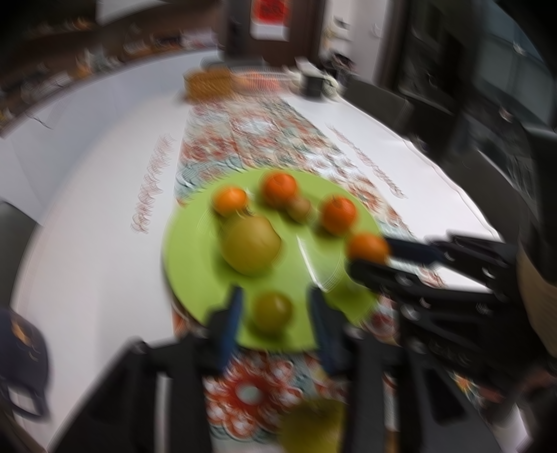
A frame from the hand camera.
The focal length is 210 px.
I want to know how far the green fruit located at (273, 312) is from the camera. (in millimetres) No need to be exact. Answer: roughly 117 mm
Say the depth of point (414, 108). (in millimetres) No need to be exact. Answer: roughly 1525 mm
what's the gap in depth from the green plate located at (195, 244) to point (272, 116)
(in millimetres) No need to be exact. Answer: roughly 281 mm
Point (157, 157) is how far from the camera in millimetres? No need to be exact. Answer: roughly 322 mm
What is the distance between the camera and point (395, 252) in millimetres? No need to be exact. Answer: roughly 148 mm
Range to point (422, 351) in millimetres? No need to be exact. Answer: roughly 57 mm
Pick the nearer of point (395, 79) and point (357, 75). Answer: point (395, 79)
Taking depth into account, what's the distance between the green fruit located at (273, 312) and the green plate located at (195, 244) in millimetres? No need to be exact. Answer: roughly 111 mm
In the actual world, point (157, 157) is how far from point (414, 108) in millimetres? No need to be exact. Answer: roughly 2311 mm
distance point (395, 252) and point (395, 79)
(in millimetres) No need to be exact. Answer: roughly 1951 mm
